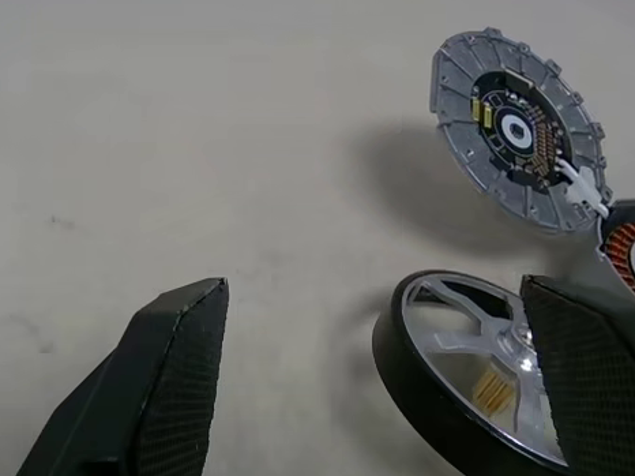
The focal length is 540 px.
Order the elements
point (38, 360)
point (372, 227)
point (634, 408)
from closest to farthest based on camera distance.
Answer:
point (634, 408)
point (38, 360)
point (372, 227)

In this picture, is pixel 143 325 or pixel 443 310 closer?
pixel 143 325

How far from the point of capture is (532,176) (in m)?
0.186

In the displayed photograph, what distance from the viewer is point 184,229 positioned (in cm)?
16.7

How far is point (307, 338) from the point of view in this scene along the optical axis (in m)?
0.147

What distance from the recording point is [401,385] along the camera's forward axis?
122 mm

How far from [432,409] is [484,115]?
0.400 ft

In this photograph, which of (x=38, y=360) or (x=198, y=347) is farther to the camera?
(x=38, y=360)

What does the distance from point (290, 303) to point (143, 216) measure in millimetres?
54

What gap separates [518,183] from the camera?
0.597 feet

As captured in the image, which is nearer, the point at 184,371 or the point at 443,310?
the point at 184,371

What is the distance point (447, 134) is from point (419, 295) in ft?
0.222

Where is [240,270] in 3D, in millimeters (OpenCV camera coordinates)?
(-23, 10, 161)

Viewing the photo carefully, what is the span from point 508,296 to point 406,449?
2.02 inches

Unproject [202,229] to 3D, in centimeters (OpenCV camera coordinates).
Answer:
(-3.6, -0.3, 16.9)

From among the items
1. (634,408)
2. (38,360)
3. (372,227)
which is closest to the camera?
(634,408)

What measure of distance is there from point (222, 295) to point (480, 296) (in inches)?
3.16

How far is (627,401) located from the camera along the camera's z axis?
0.226ft

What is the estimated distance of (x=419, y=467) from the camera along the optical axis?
0.414 ft

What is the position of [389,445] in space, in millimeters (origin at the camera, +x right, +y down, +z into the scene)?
(17, 50, 129)

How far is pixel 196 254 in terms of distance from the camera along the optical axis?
0.529 feet

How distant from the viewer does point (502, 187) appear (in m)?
0.178

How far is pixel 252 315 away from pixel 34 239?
66 mm
